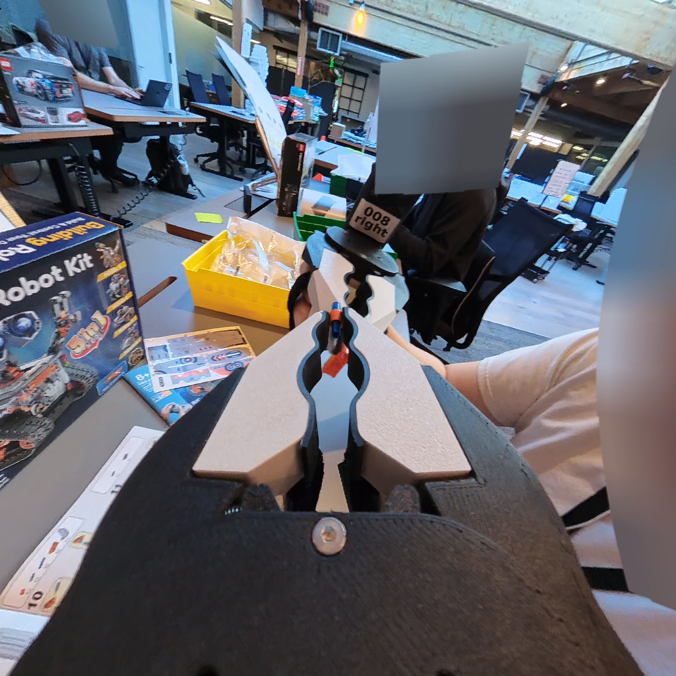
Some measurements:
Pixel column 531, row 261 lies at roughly 111 cm from the camera.
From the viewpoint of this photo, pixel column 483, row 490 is 6 cm away.
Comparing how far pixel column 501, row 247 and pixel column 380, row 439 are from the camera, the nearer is pixel column 380, row 439.
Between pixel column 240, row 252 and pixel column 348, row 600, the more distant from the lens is pixel column 240, row 252.
